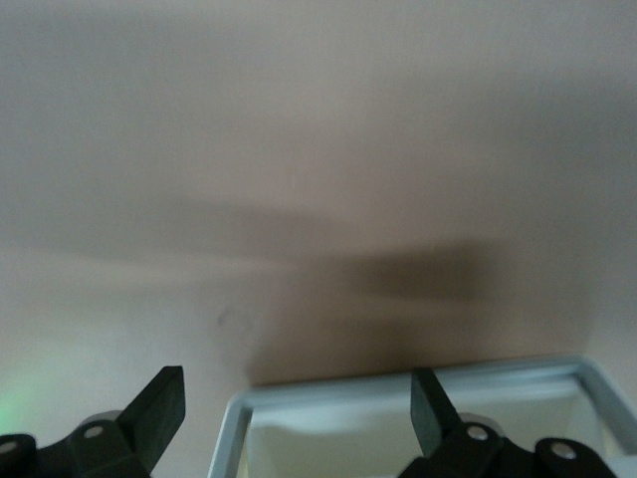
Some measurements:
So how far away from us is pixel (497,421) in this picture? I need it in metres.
0.302 m
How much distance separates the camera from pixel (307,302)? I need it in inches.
10.9 in
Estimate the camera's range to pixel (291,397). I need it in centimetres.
30.8 cm
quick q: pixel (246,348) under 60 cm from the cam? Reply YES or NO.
YES
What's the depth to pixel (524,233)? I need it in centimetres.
24.0 cm
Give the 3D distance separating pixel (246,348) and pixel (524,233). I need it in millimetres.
216 mm
